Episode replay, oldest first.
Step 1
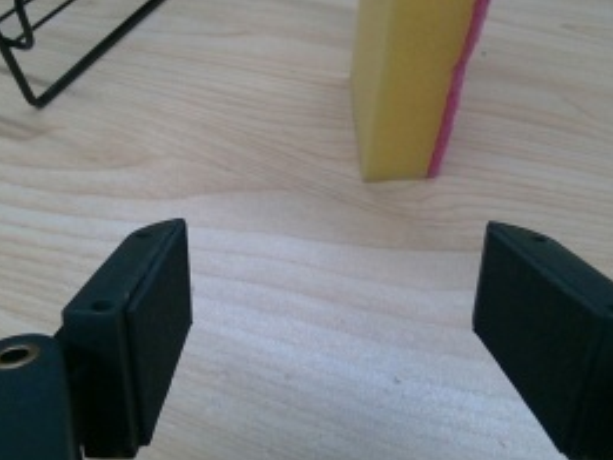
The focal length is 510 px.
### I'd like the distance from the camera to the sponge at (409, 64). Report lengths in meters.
0.162 m.

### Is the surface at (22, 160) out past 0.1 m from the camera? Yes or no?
Yes.

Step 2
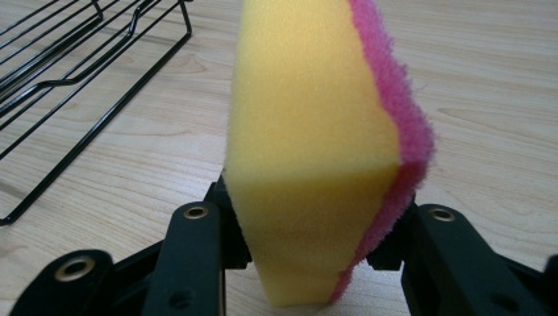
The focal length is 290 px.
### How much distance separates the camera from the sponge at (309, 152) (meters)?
0.034 m.

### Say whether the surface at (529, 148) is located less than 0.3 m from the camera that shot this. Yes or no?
Yes.

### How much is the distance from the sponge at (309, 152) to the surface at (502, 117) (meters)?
0.204 m.

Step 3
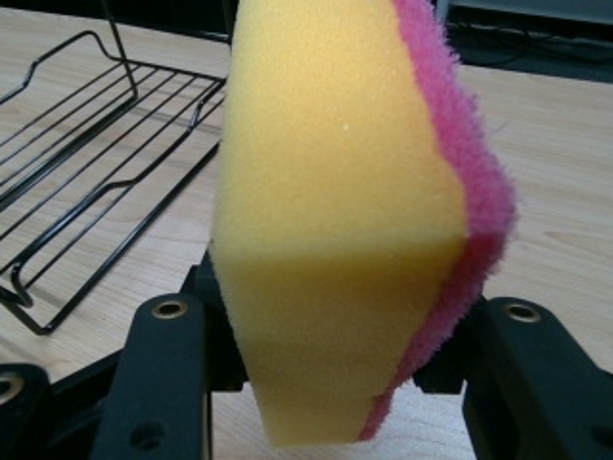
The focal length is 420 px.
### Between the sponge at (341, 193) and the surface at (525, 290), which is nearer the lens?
The sponge at (341, 193).

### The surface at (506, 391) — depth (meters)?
0.061 m.

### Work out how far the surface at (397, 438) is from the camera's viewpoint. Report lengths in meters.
0.167 m.

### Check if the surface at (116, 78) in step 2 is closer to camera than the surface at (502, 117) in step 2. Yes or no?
No.

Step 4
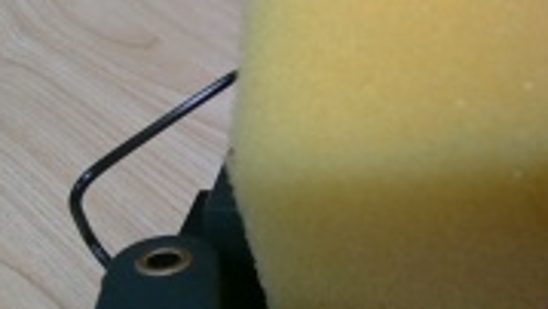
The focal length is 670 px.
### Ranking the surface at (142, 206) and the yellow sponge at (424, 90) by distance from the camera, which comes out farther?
The surface at (142, 206).

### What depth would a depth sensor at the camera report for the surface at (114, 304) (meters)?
0.069 m.

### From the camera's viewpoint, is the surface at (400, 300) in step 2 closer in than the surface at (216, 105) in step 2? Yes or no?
Yes.

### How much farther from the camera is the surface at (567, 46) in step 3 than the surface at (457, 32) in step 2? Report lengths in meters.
1.450 m.

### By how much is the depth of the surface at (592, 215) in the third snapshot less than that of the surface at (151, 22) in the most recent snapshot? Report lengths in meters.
0.059 m.

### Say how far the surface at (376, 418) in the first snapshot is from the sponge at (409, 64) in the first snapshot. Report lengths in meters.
0.109 m.

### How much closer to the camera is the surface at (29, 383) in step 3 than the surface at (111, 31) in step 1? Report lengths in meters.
0.211 m.

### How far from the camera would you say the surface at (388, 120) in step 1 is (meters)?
0.180 m.

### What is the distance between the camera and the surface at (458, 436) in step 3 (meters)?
0.166 m.

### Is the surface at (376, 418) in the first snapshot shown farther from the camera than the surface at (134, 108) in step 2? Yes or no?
No.

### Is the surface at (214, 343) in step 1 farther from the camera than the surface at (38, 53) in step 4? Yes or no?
No.

